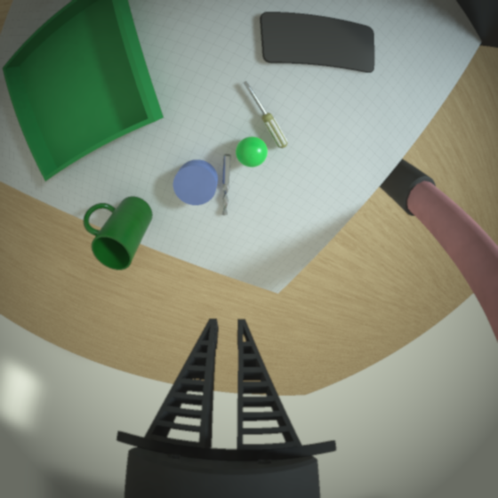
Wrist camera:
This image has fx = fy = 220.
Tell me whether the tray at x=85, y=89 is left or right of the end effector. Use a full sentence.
Aligning the TCP with the tray at x=85, y=89 requires a shift to the left.

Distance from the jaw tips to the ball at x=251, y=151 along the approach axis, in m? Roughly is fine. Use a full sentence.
Only counting the approach direction, the ball at x=251, y=151 is forward of the fingertip plane by 0.21 m.

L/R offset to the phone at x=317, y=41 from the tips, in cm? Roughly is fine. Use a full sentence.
Seen from the wrist camera, the phone at x=317, y=41 is offset from the fingertips by 10 cm right.

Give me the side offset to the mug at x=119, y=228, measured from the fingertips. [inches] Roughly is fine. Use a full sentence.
Compared with the fingertips, the mug at x=119, y=228 sits off to the side by 6 in left.

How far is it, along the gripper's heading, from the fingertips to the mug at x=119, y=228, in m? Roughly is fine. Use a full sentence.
Along where the gripper points, the separation between its tips and the mug at x=119, y=228 is 0.16 m.

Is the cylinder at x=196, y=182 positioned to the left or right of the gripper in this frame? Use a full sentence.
To grasp the cylinder at x=196, y=182, the jaws have to slide left.

